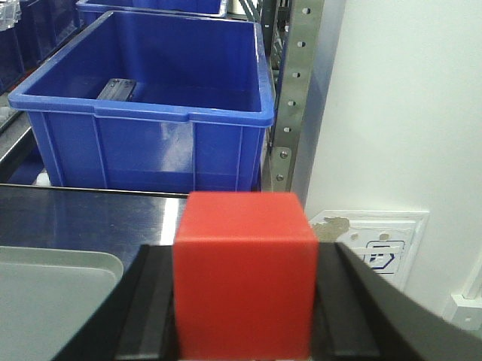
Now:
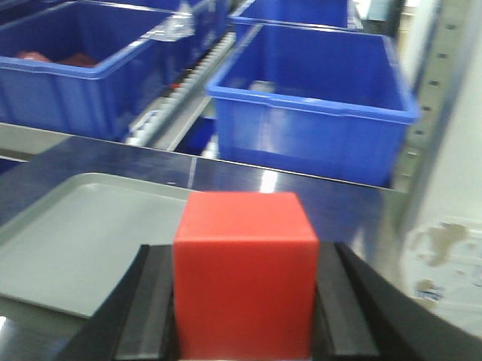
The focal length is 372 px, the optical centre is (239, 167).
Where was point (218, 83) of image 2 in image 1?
[26, 91]
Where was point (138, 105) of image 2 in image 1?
out of view
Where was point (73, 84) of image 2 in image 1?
out of view
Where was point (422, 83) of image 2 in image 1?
[283, 76]
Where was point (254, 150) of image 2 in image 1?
[92, 170]
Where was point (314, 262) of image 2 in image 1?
on the gripper
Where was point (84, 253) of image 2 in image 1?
out of view
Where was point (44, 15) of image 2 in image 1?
out of view
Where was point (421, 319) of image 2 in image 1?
on the gripper
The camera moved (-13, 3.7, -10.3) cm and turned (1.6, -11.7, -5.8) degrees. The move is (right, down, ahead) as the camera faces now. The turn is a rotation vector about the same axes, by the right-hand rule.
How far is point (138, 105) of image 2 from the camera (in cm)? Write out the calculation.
Match in image 1: out of view, so can't triangulate
Depth ≈ 87.7 cm
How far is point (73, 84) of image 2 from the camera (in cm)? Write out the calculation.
Match in image 1: out of view, so can't triangulate
Depth ≈ 69.1 cm
